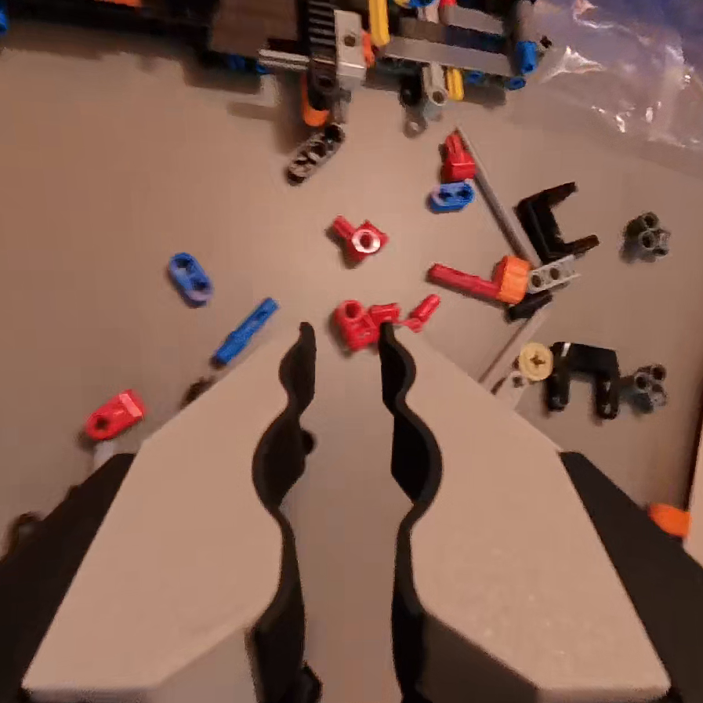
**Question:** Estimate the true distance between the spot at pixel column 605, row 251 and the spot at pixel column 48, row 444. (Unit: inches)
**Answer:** Roughly 7.7in in a straight line.

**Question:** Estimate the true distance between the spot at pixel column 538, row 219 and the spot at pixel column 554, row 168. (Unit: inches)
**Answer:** Roughly 1.1in in a straight line.

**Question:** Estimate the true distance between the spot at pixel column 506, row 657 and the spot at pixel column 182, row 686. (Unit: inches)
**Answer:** Roughly 1.3in in a straight line.

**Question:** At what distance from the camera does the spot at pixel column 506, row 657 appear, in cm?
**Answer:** The camera is 6.4cm from the spot at pixel column 506, row 657.

